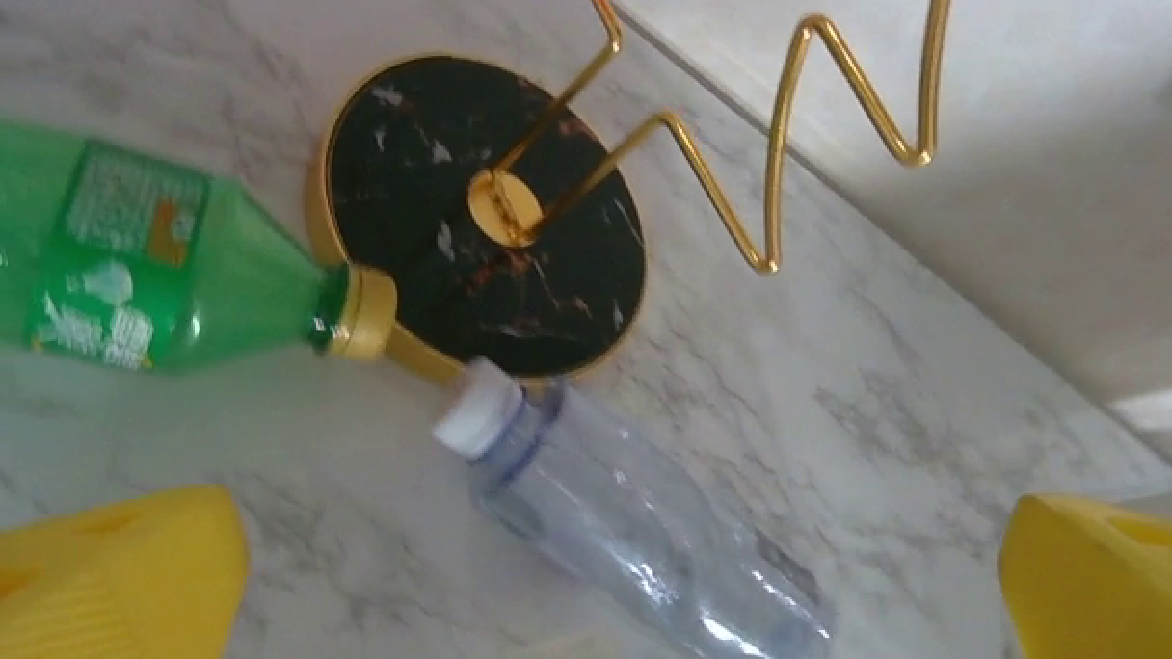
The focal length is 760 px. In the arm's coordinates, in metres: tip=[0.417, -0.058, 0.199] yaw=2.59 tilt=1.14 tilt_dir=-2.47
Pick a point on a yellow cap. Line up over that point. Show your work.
Yellow cap: pixel (367, 322)
Spot straight below the gripper: (256, 627)
Gap right in the image ≈ 0.004 m
Gap up in the image ≈ 0.087 m
Image right, in the arm's axes = (cos(yaw), sin(yaw)) = (cos(2.59), sin(2.59)) = (-0.852, 0.524)
Image up, in the arm's axes = (-sin(yaw), cos(yaw)) = (-0.524, -0.852)
Move = gap right * image right + gap up * image up = 0.004 * (-0.852, 0.524) + 0.087 * (-0.524, -0.852) = (-0.049, -0.072) m
Goal = tip + move = (0.417, -0.058) + (-0.049, -0.072) = (0.368, -0.130) m
Distance to move = sqrt((-0.049)^2 + (-0.072)^2) = 0.087 m
Already lined up (within 0.02 m)? 0.087 >= 0.02, so no
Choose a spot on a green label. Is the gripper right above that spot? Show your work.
Green label: pixel (112, 297)
Spot straight below the gripper: (256, 627)
Gap right in the image ≈ -0.064 m
Gap up in the image ≈ 0.069 m
Image right, in the arm's axes = (cos(yaw), sin(yaw)) = (cos(2.59), sin(2.59)) = (-0.852, 0.524)
Image up, in the arm's axes = (-sin(yaw), cos(yaw)) = (-0.524, -0.852)
Move = gap right * image right + gap up * image up = -0.064 * (-0.852, 0.524) + 0.069 * (-0.524, -0.852) = (0.018, -0.092) m
Goal = tip + move = (0.417, -0.058) + (0.018, -0.092) = (0.435, -0.150) m
Distance to move = sqrt(0.018^2 + (-0.092)^2) = 0.094 m
Lined up (within 0.02 m)? 0.094 >= 0.02, so no
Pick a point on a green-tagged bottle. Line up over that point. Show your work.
Green-tagged bottle: pixel (143, 261)
Spot straight below the gripper: (256, 627)
Gap right in the image ≈ -0.060 m
Gap up in the image ≈ 0.078 m
Image right, in the arm's axes = (cos(yaw), sin(yaw)) = (cos(2.59), sin(2.59)) = (-0.852, 0.524)
Image up, in the arm's axes = (-sin(yaw), cos(yaw)) = (-0.524, -0.852)
Move = gap right * image right + gap up * image up = -0.060 * (-0.852, 0.524) + 0.078 * (-0.524, -0.852) = (0.010, -0.098) m
Goal = tip + move = (0.417, -0.058) + (0.010, -0.098) = (0.427, -0.156) m
Distance to move = sqrt(0.010^2 + (-0.098)^2) = 0.099 m
Already lined up (within 0.02 m)? 0.099 >= 0.02, so no
